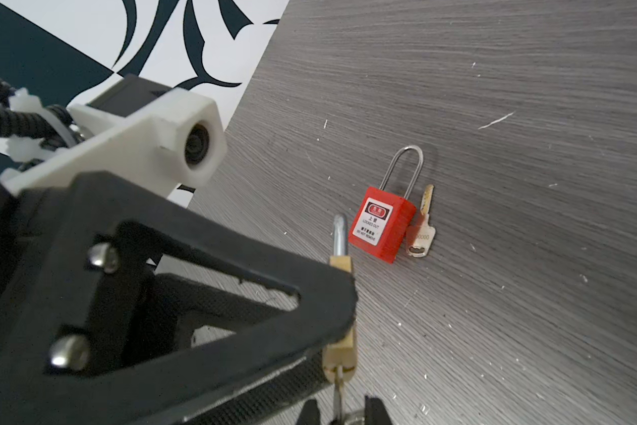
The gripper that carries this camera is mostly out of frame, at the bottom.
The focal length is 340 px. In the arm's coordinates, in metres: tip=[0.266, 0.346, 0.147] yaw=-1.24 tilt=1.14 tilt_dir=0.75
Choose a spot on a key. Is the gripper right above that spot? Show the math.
Key: at (420, 233)
Going straight down, the gripper lands at: (503, 417)
Gap right in the picture ≈ -0.032 m
Gap up in the picture ≈ 0.111 m
Picture right, in the arm's axes = (cos(yaw), sin(yaw)) = (cos(-1.24), sin(-1.24)) = (0.325, -0.946)
Picture up, in the arm's axes = (-sin(yaw), cos(yaw)) = (0.946, 0.325)
Move = gap right * picture right + gap up * picture up = -0.032 * (0.325, -0.946) + 0.111 * (0.946, 0.325) = (0.095, 0.066) m
Goal = tip + move = (0.266, 0.346) + (0.095, 0.066) = (0.361, 0.412) m
Distance to move = sqrt(0.095^2 + 0.066^2) = 0.116 m
Lined up (within 0.02 m)? 0.116 >= 0.02, so no
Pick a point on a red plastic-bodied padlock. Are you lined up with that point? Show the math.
Red plastic-bodied padlock: at (387, 212)
Going straight down, the gripper lands at: (503, 417)
Gap right in the picture ≈ -0.048 m
Gap up in the picture ≈ 0.126 m
Picture right, in the arm's axes = (cos(yaw), sin(yaw)) = (cos(-1.24), sin(-1.24)) = (0.325, -0.946)
Picture up, in the arm's axes = (-sin(yaw), cos(yaw)) = (0.946, 0.325)
Move = gap right * picture right + gap up * picture up = -0.048 * (0.325, -0.946) + 0.126 * (0.946, 0.325) = (0.104, 0.086) m
Goal = tip + move = (0.266, 0.346) + (0.104, 0.086) = (0.370, 0.432) m
Distance to move = sqrt(0.104^2 + 0.086^2) = 0.135 m
Lined up (within 0.02 m)? 0.135 >= 0.02, so no
